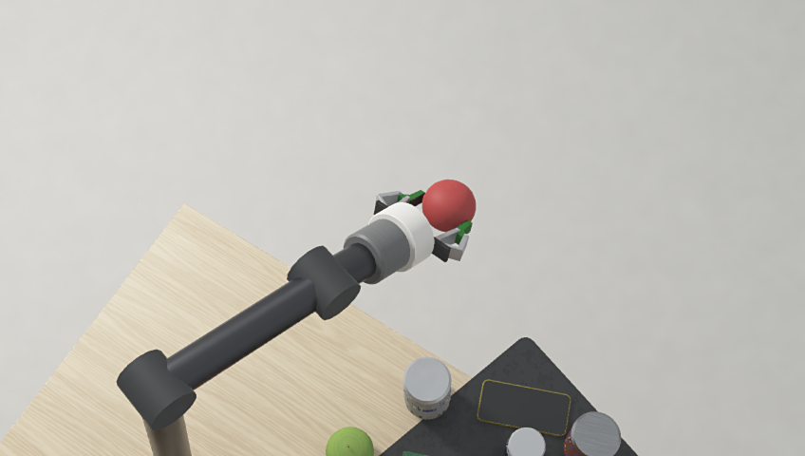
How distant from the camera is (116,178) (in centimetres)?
278.2

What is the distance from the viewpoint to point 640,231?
269.4 centimetres

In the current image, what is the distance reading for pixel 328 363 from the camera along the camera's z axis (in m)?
1.822

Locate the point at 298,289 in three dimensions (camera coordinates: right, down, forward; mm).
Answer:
(-123, 73, 1326)

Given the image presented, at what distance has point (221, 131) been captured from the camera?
2.824m

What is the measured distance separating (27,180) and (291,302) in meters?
1.687

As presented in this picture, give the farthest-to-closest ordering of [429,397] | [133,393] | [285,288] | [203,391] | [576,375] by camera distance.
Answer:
[576,375], [203,391], [429,397], [285,288], [133,393]

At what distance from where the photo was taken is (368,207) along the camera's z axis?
8.973 feet

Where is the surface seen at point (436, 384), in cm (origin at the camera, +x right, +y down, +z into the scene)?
(5.1, 23.6, 169.2)

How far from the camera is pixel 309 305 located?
1.329 metres

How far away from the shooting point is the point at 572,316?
8.584ft

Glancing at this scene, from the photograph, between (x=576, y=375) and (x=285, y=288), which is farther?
(x=576, y=375)

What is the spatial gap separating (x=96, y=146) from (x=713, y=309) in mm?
1562

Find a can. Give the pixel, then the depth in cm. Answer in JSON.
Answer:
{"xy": [427, 388], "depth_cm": 169.0}

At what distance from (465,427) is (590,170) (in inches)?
45.00

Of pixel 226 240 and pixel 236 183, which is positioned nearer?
pixel 226 240

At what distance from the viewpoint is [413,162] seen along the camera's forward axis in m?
2.778

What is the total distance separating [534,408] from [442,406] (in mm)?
155
